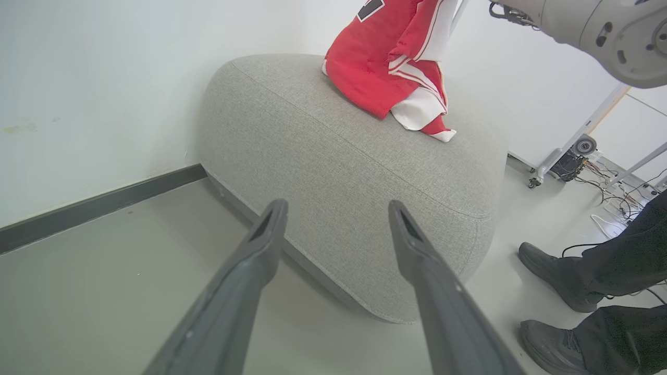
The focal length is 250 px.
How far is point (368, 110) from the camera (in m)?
0.401
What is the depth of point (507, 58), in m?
1.304
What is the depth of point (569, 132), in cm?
133.4
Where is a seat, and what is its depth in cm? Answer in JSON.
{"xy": [338, 155], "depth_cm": 37.3}
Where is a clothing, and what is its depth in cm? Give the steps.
Position in the image: (380, 67)
Opposite edges: (321, 68), (441, 71)
Apparent size = sqrt((441 - 321)**2 + (71 - 68)**2) = 120 px
Real size ~ 20.3 cm
Depth = focal length * real size / apparent size = 250 * 20.3 / 120 = 42.3 cm
